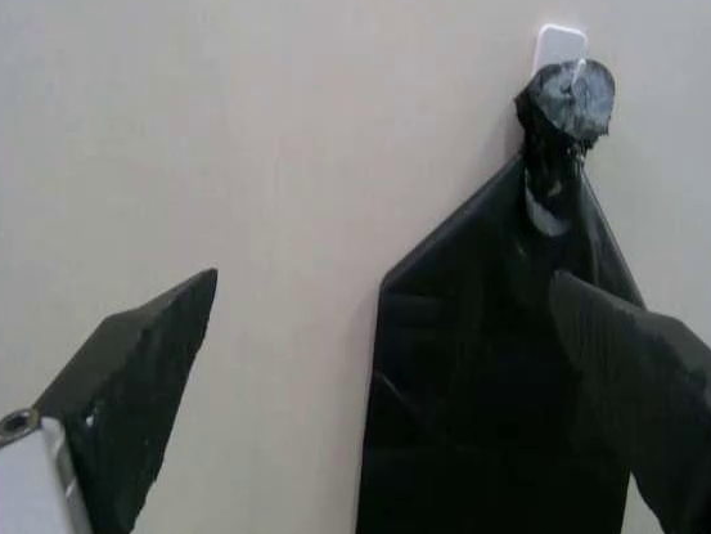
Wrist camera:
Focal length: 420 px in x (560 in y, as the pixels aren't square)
What is the direct line distance between the surface at (541, 489) and the surface at (644, 70)?
Answer: 13.7 inches.
does the surface at (334, 395) sit closer to the lens than the surface at (151, 192) does
Answer: No.
I need to know: is the surface at (400, 511) nearer the camera than the surface at (120, 28) is?
Answer: No.
Are the camera and the surface at (541, 489) more than 7 inches apart?
Answer: Yes.
Quick check: how far is the surface at (400, 511) from the surface at (120, 28)?
Answer: 17.0 inches.
For this image, is the surface at (238, 375) less than 9 inches away from the camera?
Answer: No.
